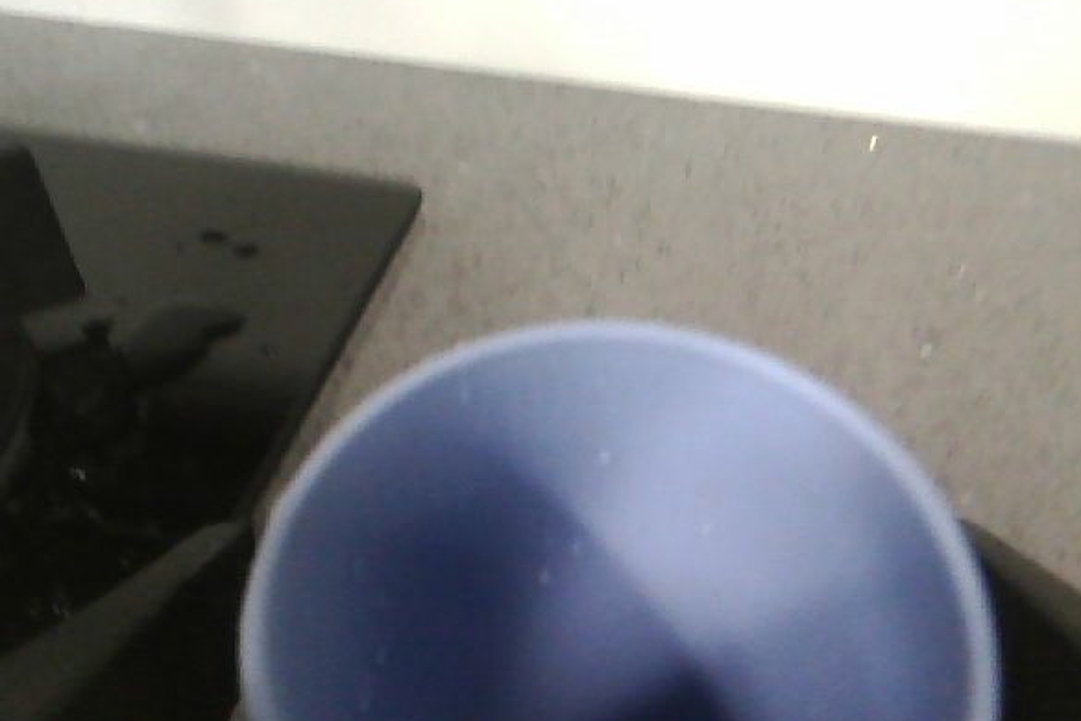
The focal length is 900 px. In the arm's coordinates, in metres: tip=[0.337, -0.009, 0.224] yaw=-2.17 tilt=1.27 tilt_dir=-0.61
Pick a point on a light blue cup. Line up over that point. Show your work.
Light blue cup: pixel (621, 564)
Spot straight below the gripper: (603, 603)
Gap right in the image ≈ 0.003 m
Gap up in the image ≈ 0.003 m
Image right, in the arm's axes = (cos(yaw), sin(yaw)) = (cos(-2.17), sin(-2.17)) = (-0.564, -0.826)
Image up, in the arm's axes = (-sin(yaw), cos(yaw)) = (0.826, -0.564)
Move = gap right · image right + gap up · image up = 0.003 · (-0.564, -0.826) + 0.003 · (0.826, -0.564) = (0.001, -0.004) m
Goal = tip + move = (0.337, -0.009) + (0.001, -0.004) = (0.338, -0.013) m
Length of the move = √(0.001² + (-0.004)²) = 0.004 m
Lined up before moving (within 0.02 m)? 0.004 < 0.02, so yes
